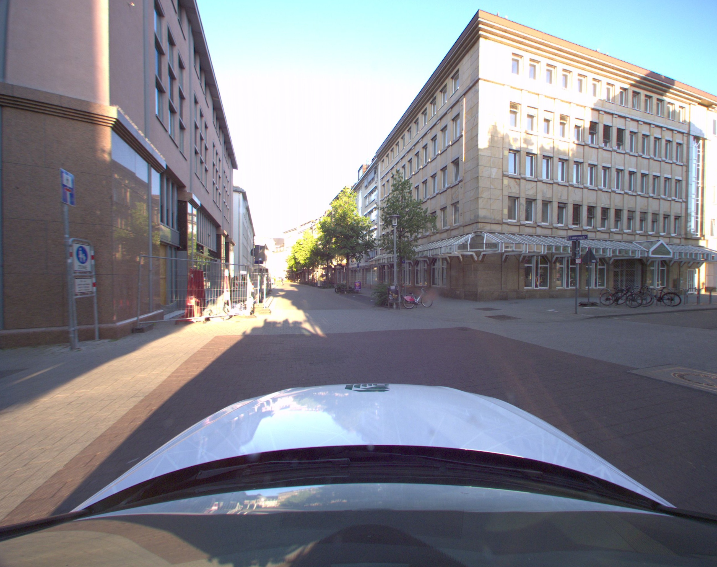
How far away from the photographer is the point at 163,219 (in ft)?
34.9

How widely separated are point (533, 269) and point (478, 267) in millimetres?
4665

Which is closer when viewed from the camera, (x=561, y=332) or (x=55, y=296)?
(x=55, y=296)

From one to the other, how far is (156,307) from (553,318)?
47.3 feet

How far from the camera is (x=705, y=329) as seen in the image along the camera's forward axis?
7713 millimetres

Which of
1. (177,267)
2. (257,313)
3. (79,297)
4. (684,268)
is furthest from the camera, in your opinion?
(684,268)

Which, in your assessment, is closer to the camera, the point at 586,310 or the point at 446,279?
the point at 586,310

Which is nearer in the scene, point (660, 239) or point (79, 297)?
point (79, 297)

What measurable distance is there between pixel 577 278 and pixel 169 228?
25437mm

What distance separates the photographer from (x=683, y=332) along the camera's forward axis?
745 cm

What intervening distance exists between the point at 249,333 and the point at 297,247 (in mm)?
56366

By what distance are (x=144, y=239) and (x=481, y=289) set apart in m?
16.6

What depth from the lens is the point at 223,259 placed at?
23.3 metres

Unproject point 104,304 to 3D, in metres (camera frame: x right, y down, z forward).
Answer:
(-6.19, 0.53, 6.42)

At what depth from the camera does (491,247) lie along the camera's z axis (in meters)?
15.5

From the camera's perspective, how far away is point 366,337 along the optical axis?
713cm

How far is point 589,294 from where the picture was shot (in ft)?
63.0

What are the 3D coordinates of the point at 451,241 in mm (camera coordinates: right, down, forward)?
(5830, -2627, 17688)

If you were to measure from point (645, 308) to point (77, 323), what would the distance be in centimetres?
2070

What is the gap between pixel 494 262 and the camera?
17.1m

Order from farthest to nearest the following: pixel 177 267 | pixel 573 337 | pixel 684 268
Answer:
pixel 684 268 → pixel 177 267 → pixel 573 337

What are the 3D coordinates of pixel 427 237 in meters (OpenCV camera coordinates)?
(5.40, -3.66, 22.56)

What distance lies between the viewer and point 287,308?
1388 cm
